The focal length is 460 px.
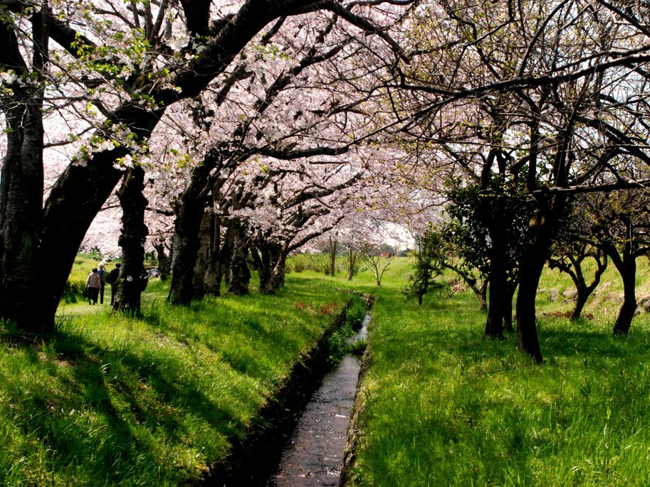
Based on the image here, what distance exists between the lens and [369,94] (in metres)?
5.11

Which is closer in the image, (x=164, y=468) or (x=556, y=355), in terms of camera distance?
(x=164, y=468)

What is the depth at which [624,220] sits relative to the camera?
9953 mm

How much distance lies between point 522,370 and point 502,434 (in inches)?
103

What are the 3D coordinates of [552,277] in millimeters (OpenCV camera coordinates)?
(12313, 1852, 25099)

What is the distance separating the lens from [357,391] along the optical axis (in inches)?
369

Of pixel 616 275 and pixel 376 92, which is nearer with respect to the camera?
pixel 376 92

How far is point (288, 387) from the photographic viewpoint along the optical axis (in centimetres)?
910

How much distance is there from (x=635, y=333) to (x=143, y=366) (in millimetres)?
10523

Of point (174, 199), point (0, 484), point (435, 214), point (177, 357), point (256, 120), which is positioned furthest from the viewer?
point (435, 214)

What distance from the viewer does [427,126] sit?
5392mm

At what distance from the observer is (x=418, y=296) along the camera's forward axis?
24381mm

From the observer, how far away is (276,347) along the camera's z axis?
34.5ft

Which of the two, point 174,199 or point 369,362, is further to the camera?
point 174,199

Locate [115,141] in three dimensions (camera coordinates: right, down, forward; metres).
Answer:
(-2.13, -1.04, 4.74)

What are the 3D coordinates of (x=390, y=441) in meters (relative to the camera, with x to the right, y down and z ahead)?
(0.76, 2.28, 5.36)

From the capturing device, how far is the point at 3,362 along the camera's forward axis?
4979 mm

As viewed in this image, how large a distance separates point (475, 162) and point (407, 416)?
8.70 metres

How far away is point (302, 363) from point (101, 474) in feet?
22.0

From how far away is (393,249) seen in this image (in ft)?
237

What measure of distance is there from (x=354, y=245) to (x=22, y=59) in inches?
1355

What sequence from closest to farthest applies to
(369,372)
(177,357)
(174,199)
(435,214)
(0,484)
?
(0,484)
(177,357)
(369,372)
(174,199)
(435,214)

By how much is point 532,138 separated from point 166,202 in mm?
17645
